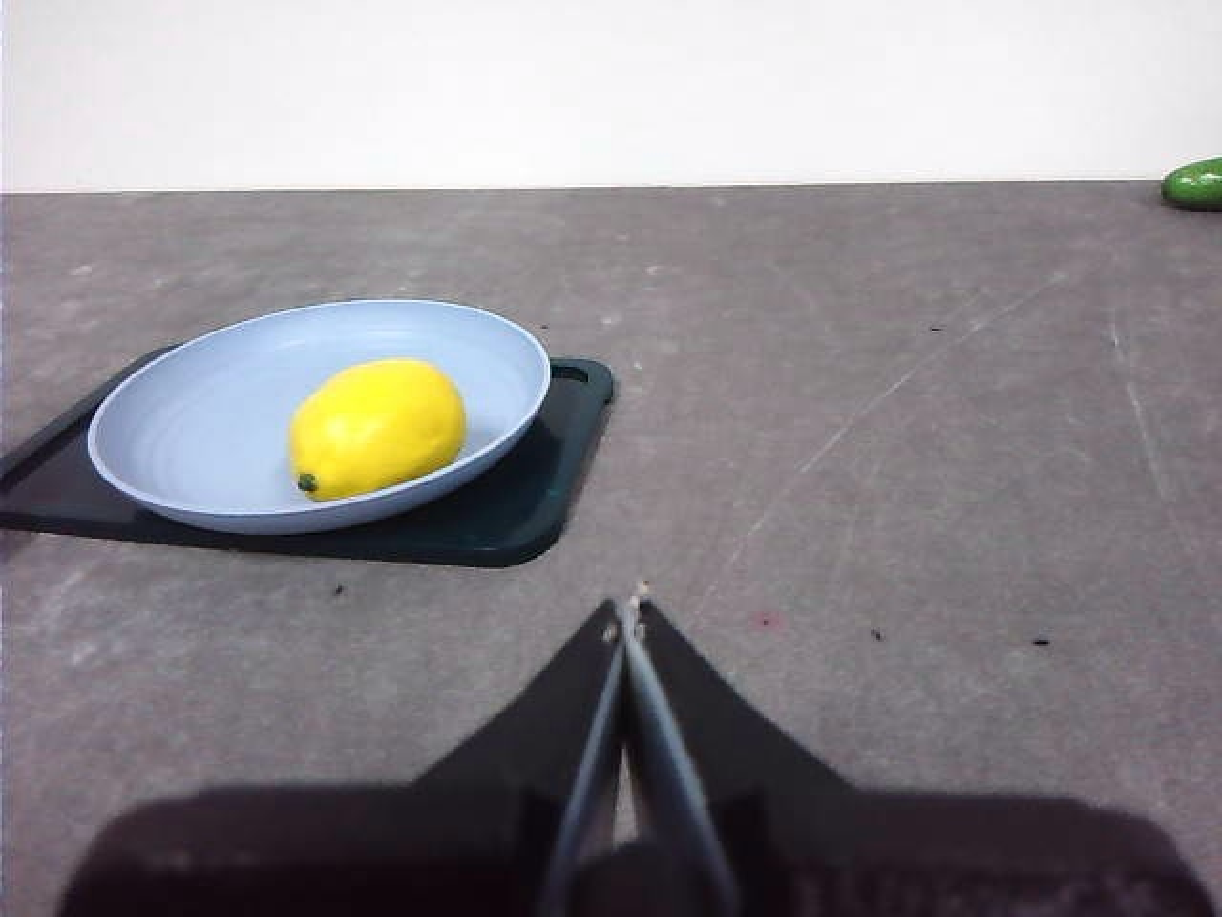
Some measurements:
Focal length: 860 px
Teleop here, how wide is the yellow lemon so I can set the jaws, in inches?
2.7 inches

Which has more distance from the camera: the pale blue plate or the yellow lemon?
the pale blue plate

So how far away from us is the flat black tray in this picture, in inches?
14.0 inches

Length of the straight line joining the flat black tray seen at (516, 501) and the pale blue plate seen at (191, 421), in inches?
6.6 inches

